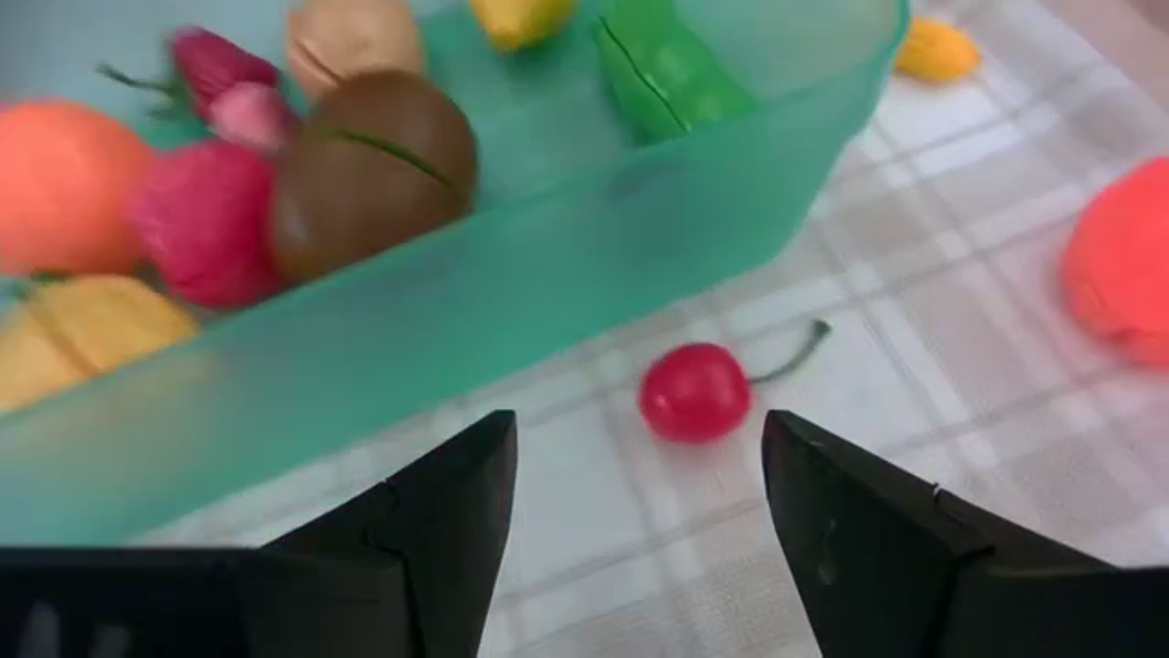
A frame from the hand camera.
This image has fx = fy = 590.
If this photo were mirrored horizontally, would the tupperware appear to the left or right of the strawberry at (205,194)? left
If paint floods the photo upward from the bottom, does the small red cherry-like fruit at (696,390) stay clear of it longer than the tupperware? no
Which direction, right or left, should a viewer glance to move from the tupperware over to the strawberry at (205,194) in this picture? left
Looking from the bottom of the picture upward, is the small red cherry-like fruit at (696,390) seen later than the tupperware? no
